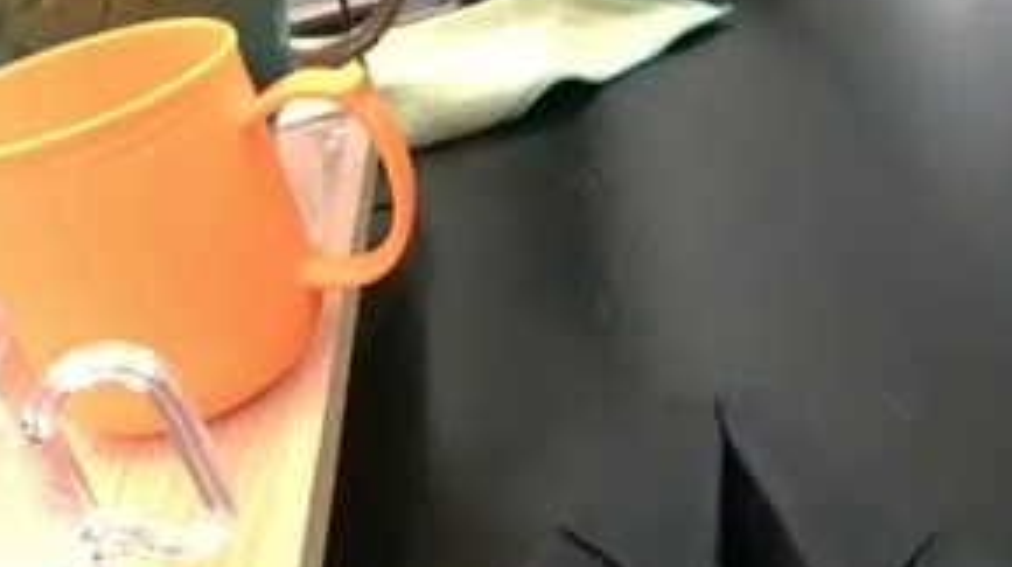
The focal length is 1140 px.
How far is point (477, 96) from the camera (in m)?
0.529
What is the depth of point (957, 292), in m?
0.347
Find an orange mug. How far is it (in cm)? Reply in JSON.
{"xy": [92, 169], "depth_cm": 25.0}
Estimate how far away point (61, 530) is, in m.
0.185
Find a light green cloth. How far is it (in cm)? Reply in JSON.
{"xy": [467, 64], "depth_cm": 55.8}
